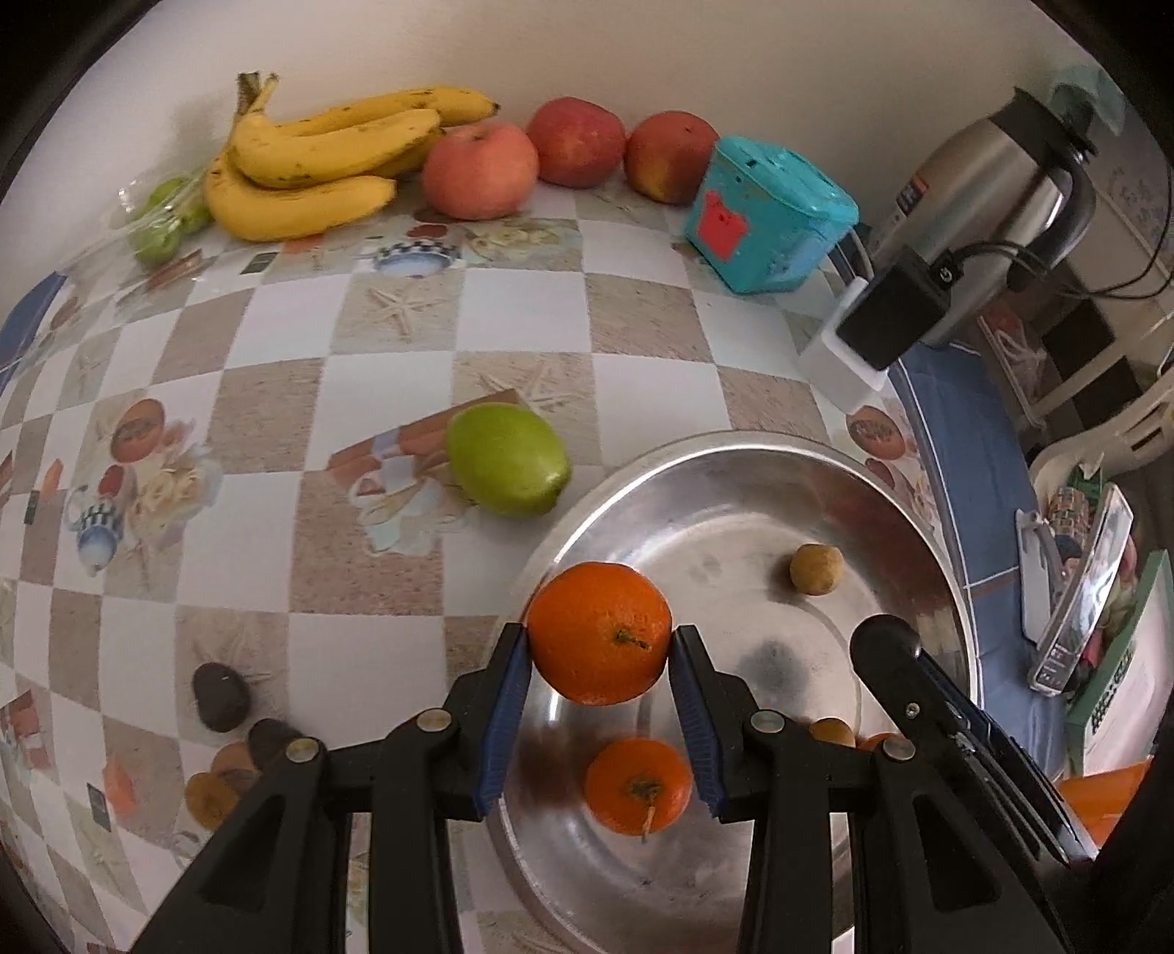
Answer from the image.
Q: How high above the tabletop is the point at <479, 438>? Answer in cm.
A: 3.1 centimetres
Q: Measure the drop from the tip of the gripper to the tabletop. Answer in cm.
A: 3.7 centimetres
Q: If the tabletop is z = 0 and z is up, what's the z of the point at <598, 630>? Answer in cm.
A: 6.4 centimetres
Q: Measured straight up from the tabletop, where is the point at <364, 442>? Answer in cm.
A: 0.0 centimetres
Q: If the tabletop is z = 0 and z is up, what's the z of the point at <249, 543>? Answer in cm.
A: 0.0 centimetres
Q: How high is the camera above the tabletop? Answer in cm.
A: 17.0 centimetres
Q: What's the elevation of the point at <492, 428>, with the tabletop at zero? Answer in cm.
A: 3.3 centimetres
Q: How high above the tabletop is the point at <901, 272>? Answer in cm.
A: 8.8 centimetres
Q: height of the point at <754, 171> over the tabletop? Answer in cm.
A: 7.9 centimetres
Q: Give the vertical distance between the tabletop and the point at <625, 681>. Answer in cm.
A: 5.9 centimetres
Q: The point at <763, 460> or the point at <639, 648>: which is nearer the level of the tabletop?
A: the point at <763, 460>
